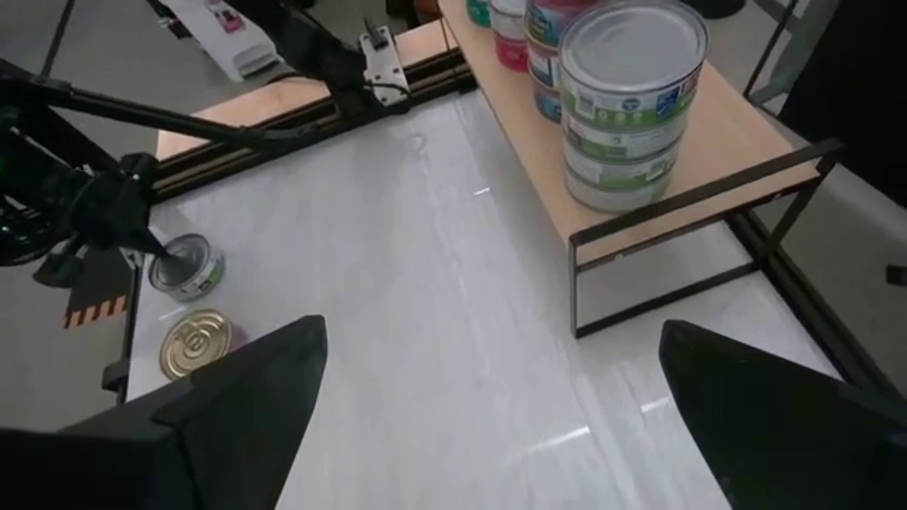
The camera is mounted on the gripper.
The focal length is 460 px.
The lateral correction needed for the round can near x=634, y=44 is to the right.
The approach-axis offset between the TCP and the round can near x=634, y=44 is 207 millimeters.
